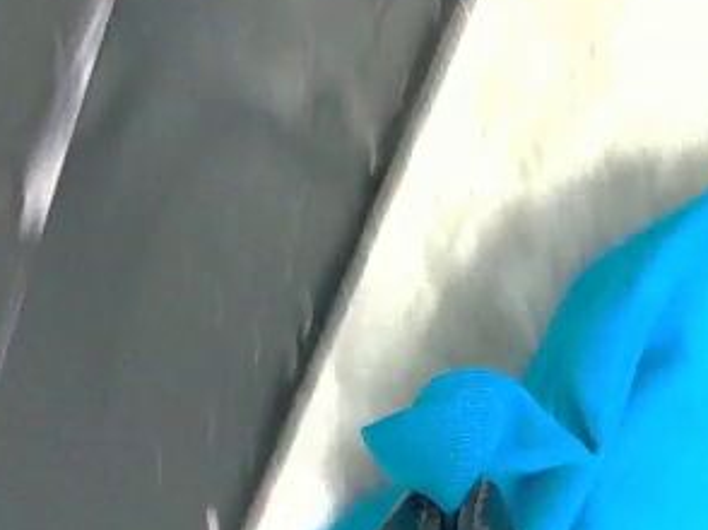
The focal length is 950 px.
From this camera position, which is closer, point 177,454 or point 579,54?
point 579,54

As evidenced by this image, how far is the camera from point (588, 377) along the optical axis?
199 mm

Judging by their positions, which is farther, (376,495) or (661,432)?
(376,495)

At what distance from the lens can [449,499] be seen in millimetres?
133

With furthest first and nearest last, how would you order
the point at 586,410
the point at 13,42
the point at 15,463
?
the point at 15,463, the point at 13,42, the point at 586,410

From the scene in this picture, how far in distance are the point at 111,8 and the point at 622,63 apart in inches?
4.35

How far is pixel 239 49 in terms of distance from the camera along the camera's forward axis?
0.22 m

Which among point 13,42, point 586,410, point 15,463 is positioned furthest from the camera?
point 15,463

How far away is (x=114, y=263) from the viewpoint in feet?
0.75

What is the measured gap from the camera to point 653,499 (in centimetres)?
21.5

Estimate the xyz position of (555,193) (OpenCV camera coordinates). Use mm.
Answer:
(46, -16, 218)

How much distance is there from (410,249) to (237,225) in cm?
4.0

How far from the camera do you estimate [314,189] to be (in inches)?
8.75

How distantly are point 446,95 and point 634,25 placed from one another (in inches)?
1.73

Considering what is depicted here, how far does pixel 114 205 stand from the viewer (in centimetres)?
22.7

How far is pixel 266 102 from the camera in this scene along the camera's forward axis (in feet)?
0.72

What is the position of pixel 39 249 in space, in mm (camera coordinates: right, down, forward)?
(-71, -3, 230)

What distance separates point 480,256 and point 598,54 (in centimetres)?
5.2

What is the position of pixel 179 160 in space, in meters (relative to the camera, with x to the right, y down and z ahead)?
(-0.038, -0.023, 0.223)

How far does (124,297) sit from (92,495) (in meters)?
0.05

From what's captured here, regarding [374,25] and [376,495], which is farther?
[376,495]

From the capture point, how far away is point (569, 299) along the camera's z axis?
21.8 centimetres
